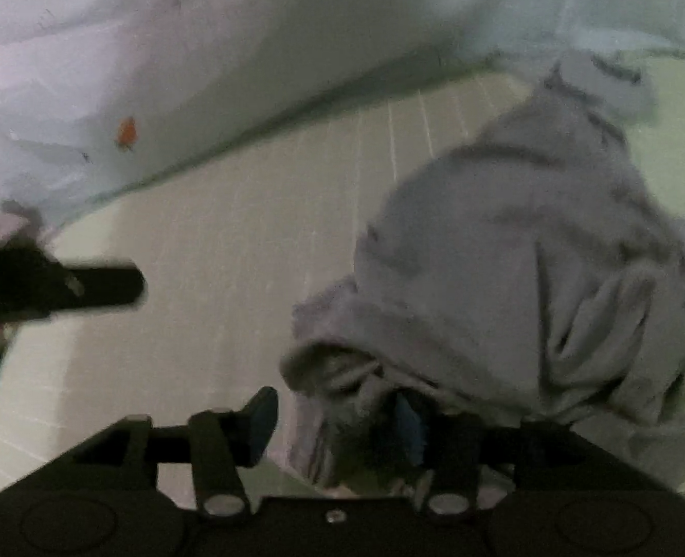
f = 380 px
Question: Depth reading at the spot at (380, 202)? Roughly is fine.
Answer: It's 31 cm away.

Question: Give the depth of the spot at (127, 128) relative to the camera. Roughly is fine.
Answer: 41 cm.

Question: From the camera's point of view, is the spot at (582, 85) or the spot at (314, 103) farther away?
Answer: The spot at (314, 103) is the farther one.

